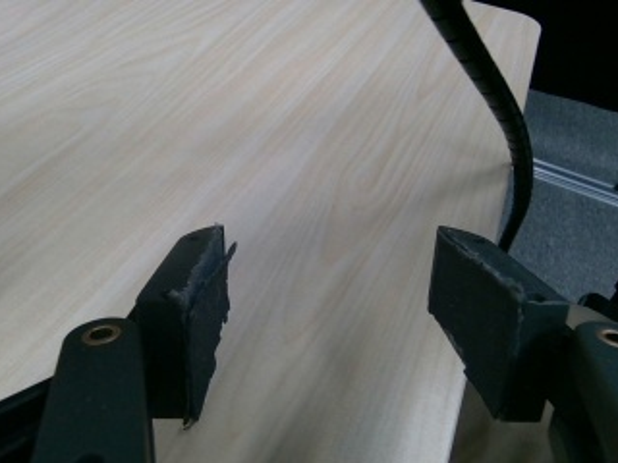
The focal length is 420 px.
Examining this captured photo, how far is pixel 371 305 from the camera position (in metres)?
0.180

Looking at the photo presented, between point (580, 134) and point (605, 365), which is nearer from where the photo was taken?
point (605, 365)

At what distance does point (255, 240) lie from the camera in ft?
0.645

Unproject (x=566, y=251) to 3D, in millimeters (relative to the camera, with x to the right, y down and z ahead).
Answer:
(656, 51, 1086)

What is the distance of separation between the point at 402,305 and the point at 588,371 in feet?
0.391

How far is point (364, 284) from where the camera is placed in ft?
0.614

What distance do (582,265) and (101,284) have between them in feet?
3.865

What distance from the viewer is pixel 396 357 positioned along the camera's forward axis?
0.166 meters

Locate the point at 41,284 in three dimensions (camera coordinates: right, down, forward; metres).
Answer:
(-0.112, 0.022, 0.170)

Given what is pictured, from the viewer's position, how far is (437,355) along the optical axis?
16.9cm

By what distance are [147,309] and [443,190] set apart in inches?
7.63

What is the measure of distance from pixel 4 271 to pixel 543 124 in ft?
5.258

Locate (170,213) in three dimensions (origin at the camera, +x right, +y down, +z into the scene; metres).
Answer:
(-0.067, -0.009, 0.202)

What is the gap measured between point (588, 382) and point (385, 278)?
0.128 metres

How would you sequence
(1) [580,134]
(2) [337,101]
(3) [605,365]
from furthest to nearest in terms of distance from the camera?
(1) [580,134] > (2) [337,101] > (3) [605,365]

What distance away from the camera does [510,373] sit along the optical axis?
0.074 meters

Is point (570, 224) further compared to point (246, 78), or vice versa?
point (570, 224)

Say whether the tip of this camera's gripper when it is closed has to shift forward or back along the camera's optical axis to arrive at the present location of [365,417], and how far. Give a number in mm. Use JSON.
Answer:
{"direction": "forward", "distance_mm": 37}

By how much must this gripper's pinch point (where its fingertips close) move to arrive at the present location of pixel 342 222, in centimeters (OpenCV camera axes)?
(1.1, -1.2, 9.5)

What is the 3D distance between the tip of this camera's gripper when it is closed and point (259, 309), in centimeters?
7.0

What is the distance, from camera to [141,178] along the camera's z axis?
0.704 feet

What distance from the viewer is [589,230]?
1139 millimetres

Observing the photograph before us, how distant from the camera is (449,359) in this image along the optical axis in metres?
0.168

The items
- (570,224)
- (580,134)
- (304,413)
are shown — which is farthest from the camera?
(580,134)

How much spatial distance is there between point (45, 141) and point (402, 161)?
200mm

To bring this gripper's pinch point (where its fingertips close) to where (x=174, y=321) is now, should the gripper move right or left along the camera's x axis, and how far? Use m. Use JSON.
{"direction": "left", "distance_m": 0.028}
